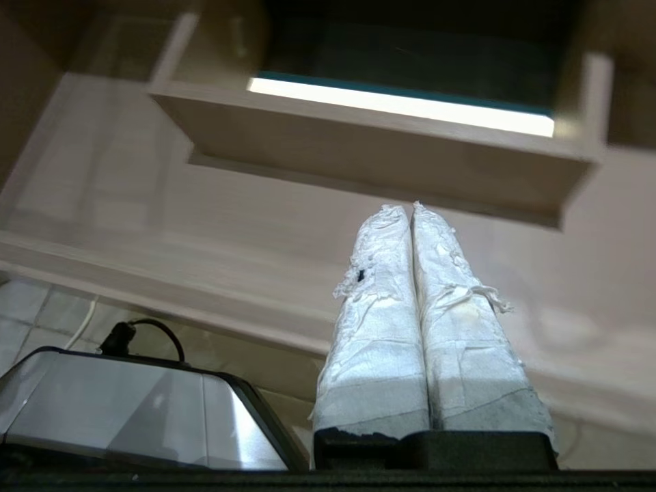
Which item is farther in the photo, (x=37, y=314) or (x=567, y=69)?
(x=37, y=314)

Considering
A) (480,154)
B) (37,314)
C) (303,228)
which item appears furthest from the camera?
(37,314)

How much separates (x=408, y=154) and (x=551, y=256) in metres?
0.183

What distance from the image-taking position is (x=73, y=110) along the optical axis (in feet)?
2.011

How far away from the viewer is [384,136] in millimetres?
408

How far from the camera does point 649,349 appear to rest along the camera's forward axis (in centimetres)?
38.8

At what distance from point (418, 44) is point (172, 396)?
0.527 metres

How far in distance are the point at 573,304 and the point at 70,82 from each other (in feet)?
2.250

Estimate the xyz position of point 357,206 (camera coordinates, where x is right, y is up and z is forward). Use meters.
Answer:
(0.034, 0.044, 0.496)

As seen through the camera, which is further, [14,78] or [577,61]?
[14,78]

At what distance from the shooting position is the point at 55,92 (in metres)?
0.627

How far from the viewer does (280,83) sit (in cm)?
60.8

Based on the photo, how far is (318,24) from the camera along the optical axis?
0.631 metres

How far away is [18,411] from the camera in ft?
1.634

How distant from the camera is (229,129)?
0.476m

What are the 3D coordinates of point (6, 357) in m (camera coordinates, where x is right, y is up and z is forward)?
(-0.522, -0.183, 0.769)

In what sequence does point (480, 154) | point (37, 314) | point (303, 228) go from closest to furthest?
1. point (480, 154)
2. point (303, 228)
3. point (37, 314)

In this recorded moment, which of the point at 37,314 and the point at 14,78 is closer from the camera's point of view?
the point at 14,78

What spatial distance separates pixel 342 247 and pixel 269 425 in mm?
196

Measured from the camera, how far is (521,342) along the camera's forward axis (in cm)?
41.3

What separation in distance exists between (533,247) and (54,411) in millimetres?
531

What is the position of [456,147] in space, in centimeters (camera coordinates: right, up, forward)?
(11.7, 8.9, 39.3)

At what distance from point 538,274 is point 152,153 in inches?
18.60
